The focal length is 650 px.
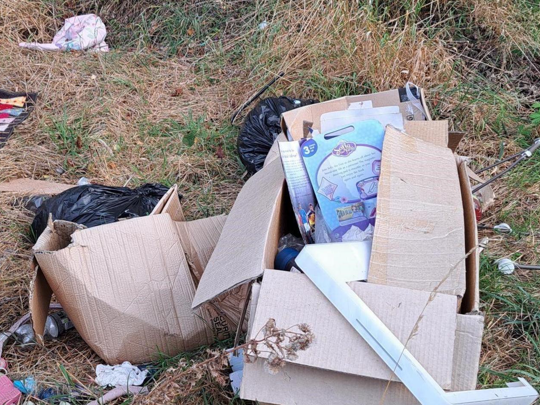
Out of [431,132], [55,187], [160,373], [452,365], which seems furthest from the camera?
[55,187]

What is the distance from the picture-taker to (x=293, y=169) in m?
2.30

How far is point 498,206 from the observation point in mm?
3064

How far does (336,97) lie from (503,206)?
1.06 m

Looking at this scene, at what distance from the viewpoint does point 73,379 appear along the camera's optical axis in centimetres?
214

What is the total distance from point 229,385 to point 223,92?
2.18 meters

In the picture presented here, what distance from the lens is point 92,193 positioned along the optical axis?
2.73 m

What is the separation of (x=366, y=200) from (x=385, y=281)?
403 millimetres

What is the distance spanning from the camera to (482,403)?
1579 mm

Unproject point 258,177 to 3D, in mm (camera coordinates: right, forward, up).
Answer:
(-46, 2457, 94)

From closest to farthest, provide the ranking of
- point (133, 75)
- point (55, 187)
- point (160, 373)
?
point (160, 373) → point (55, 187) → point (133, 75)

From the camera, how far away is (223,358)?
6.11 ft

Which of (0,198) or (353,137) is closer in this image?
(353,137)

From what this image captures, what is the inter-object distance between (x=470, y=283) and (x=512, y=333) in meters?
0.66

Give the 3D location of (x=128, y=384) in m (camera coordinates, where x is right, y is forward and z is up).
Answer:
(-0.47, 2.11, -0.60)

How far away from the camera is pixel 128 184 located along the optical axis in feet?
10.3

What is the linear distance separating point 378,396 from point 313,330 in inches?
9.3

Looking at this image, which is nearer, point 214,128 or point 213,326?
point 213,326

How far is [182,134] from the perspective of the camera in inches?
138

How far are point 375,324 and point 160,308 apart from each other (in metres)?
0.82

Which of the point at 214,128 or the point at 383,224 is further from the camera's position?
the point at 214,128

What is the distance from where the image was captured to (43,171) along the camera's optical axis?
326cm

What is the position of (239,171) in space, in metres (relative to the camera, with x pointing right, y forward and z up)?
(-0.16, 3.26, 0.16)
